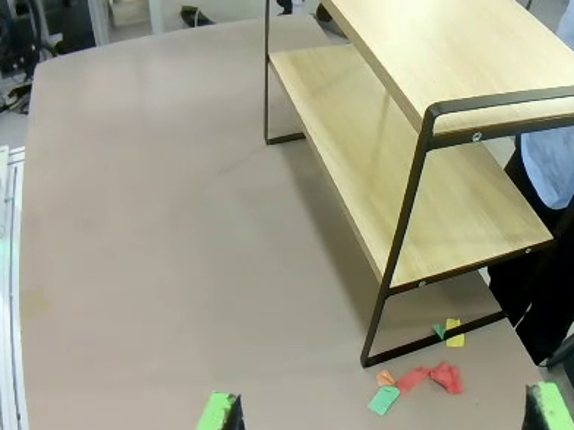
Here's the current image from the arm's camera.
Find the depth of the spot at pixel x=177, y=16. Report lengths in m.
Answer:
In camera coordinates, the spot at pixel x=177, y=16 has a depth of 2.777m.
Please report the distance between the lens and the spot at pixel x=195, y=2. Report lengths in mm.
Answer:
Looking through the camera, the spot at pixel x=195, y=2 is about 2906mm away.
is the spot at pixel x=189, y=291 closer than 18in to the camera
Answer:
no
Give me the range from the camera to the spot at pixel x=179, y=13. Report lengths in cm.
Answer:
The spot at pixel x=179, y=13 appears at a camera distance of 279.2cm.
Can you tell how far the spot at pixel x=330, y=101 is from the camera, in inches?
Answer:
From where the picture was taken, the spot at pixel x=330, y=101 is about 25.2in away.
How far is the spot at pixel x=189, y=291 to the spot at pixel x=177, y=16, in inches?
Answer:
The real-world distance between the spot at pixel x=189, y=291 and the spot at pixel x=177, y=16 is approximately 98.2in.
